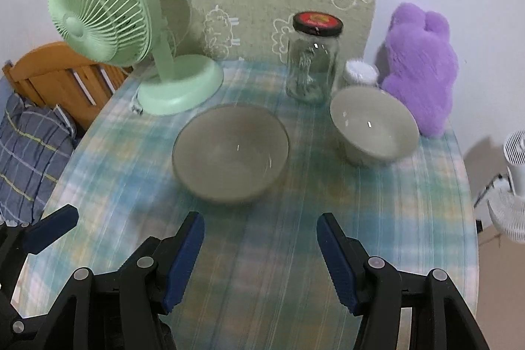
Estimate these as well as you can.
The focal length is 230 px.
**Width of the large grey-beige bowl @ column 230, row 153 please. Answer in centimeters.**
I'd estimate 12.5 centimeters.

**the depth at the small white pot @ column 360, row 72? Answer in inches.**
12.1 inches from the camera.

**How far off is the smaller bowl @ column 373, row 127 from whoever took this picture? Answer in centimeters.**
Somewhere near 29.6 centimeters.

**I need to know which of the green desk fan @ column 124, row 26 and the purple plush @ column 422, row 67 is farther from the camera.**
The purple plush sits farther back.

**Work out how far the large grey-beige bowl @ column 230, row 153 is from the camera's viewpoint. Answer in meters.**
0.294 meters from the camera.

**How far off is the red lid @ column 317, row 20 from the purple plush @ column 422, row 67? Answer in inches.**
Somewhere around 6.8 inches.

